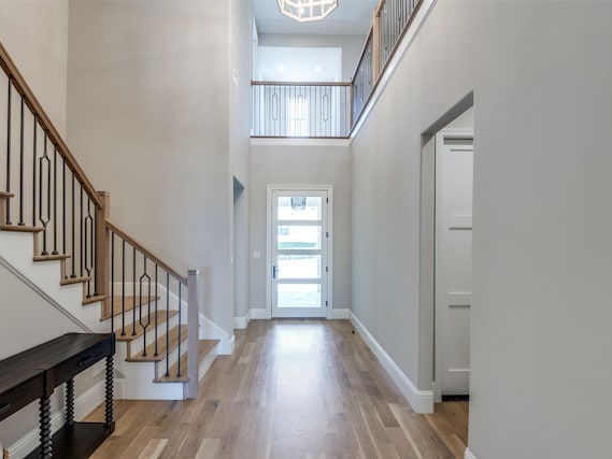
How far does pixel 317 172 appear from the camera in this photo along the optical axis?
20.4 ft

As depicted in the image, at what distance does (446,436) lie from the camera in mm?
2536

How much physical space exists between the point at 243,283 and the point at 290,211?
153 centimetres

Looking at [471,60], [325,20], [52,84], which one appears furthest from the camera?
[325,20]

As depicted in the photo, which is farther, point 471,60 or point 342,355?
point 342,355

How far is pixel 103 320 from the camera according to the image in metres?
3.01

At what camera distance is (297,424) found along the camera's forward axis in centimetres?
270

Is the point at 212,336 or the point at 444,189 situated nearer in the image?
the point at 444,189

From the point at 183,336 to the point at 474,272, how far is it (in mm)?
2935

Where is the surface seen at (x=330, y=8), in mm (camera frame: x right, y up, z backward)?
(284, 2562, -4064)

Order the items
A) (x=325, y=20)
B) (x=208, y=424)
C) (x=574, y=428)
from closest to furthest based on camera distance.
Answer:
(x=574, y=428)
(x=208, y=424)
(x=325, y=20)

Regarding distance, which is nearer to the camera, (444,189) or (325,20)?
(444,189)

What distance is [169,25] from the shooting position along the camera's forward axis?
4.22 m

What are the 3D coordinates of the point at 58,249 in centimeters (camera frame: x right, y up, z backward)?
(-269, -22, -378)

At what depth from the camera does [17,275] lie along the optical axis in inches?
84.1

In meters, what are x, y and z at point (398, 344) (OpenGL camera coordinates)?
(0.89, -1.11, -3.40)

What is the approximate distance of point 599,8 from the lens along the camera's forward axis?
118 cm

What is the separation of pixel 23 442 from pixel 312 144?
5292 millimetres

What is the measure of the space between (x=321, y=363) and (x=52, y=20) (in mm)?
4884

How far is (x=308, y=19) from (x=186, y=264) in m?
3.24

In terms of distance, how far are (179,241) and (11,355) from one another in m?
2.21

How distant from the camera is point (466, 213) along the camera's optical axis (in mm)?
3184

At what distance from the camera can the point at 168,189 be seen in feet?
13.8
